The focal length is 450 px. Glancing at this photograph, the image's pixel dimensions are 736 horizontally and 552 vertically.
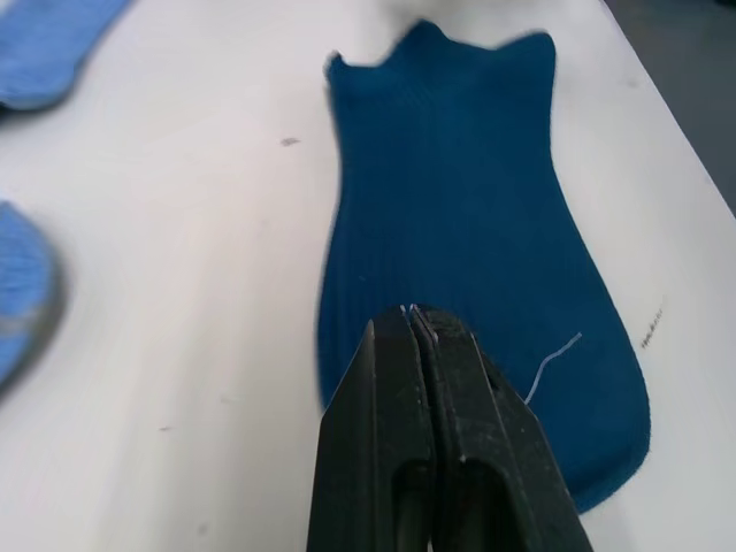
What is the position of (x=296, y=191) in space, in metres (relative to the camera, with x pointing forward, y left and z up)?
(0.175, 0.027, 0.032)

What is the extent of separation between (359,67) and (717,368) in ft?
0.595

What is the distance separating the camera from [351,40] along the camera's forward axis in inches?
9.49

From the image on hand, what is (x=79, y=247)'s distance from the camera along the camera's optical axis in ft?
0.540

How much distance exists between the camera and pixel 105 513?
11.1cm

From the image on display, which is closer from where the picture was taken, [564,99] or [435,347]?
[435,347]

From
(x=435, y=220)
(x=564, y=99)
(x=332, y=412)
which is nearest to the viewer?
(x=332, y=412)

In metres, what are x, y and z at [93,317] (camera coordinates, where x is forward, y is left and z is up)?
(0.146, 0.088, -0.013)

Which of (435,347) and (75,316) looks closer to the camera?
(435,347)

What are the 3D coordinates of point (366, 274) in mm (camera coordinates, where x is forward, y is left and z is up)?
(145, 0, 1)

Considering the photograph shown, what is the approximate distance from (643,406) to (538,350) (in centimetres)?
3.0

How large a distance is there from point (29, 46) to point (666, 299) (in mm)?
332

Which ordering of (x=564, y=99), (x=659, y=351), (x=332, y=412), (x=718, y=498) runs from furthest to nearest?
(x=564, y=99) → (x=659, y=351) → (x=718, y=498) → (x=332, y=412)

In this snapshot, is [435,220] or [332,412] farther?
[435,220]

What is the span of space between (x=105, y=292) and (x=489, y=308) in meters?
0.125

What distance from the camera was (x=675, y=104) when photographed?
0.200 meters

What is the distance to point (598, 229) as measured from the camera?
0.515ft

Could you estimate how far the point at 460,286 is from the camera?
14.0 centimetres

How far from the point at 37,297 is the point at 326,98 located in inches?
5.52

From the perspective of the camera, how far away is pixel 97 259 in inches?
6.32

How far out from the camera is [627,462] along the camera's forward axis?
112 mm

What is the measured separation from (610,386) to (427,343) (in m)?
0.076

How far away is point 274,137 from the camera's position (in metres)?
0.195
